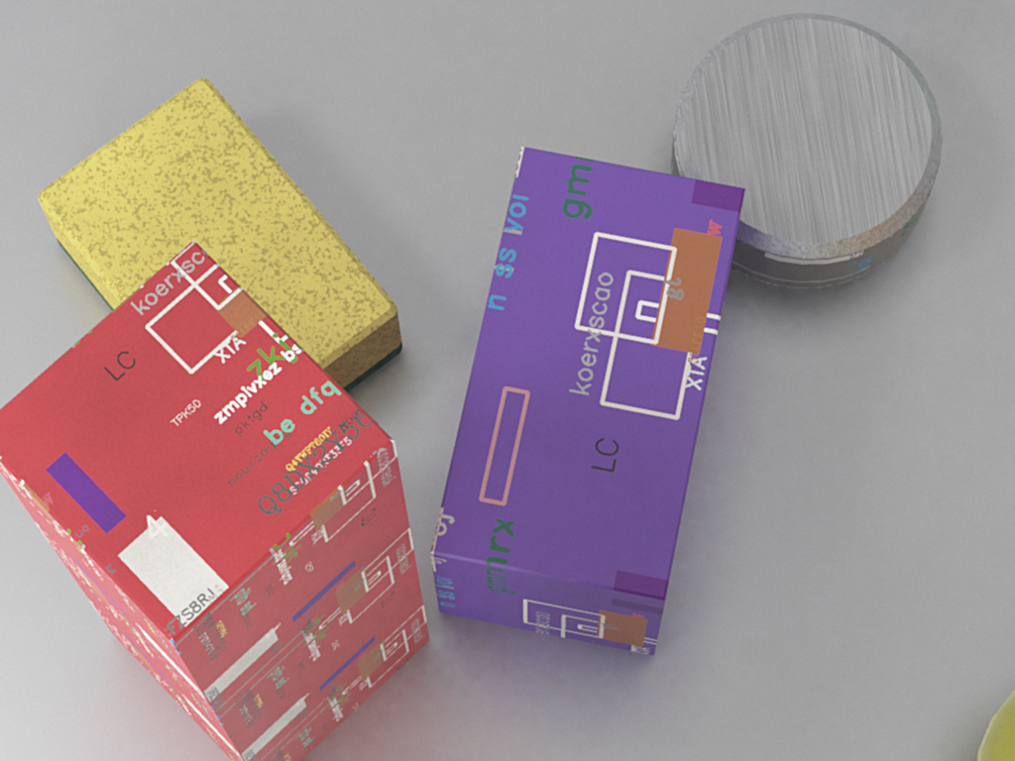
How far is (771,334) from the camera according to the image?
85.1 cm

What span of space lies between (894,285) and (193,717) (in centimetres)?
26.4

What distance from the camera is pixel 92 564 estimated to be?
62.3 cm

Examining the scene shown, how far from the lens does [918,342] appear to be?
85.0 cm

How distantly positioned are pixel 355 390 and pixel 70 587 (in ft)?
0.358

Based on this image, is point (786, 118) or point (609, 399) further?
point (786, 118)

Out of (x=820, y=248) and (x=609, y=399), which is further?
(x=820, y=248)

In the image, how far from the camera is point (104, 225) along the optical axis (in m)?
0.823

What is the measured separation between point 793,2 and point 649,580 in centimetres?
23.7

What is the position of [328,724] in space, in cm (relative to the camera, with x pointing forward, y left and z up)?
(79.9, 5.4, -10.4)

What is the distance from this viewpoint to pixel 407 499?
835mm

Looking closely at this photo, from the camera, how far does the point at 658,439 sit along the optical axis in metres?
0.762

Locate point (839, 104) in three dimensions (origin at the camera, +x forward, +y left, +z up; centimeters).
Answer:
(83.8, -10.5, 8.8)

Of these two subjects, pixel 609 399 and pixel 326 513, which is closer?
pixel 326 513

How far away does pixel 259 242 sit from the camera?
2.694 ft

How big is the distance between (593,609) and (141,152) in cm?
20.5

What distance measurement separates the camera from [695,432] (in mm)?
763

